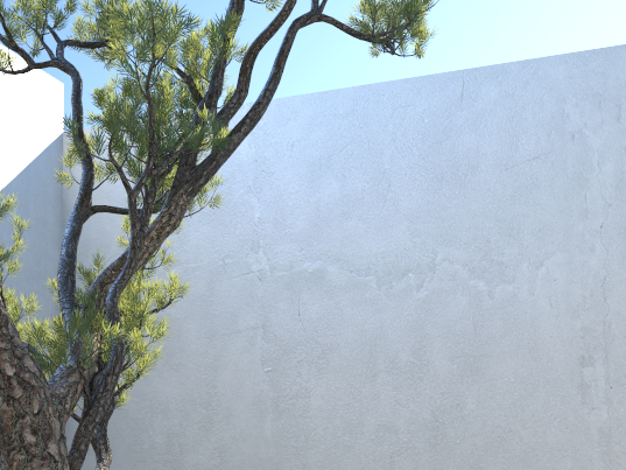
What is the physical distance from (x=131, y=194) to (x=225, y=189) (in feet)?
9.56

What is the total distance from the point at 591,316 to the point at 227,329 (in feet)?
5.21

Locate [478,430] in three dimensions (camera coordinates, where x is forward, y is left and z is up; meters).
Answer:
(4.30, -0.69, -0.81)

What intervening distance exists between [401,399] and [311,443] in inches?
17.6

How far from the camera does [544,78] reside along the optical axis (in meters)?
4.53

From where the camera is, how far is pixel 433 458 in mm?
4339

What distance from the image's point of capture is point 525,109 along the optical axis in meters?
4.53

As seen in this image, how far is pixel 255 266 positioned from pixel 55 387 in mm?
2968

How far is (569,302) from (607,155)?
61cm

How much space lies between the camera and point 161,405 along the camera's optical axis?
15.7 ft

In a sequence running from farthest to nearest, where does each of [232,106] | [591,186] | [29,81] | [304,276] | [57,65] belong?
[29,81] → [304,276] → [591,186] → [57,65] → [232,106]

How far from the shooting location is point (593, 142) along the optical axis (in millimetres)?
4413

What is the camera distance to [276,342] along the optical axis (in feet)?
15.3

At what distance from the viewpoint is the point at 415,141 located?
465cm

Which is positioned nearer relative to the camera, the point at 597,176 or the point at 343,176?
the point at 597,176

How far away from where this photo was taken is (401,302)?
453cm

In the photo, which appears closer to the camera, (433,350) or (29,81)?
(433,350)

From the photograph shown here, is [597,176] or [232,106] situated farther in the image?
[597,176]

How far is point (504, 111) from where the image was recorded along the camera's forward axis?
4.56m

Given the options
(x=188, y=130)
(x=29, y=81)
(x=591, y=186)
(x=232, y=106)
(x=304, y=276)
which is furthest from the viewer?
(x=29, y=81)

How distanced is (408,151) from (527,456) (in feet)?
4.63

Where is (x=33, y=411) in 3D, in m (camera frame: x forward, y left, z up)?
(1.73, 0.48, -0.30)

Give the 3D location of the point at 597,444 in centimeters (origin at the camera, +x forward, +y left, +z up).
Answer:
(415, -113, -84)
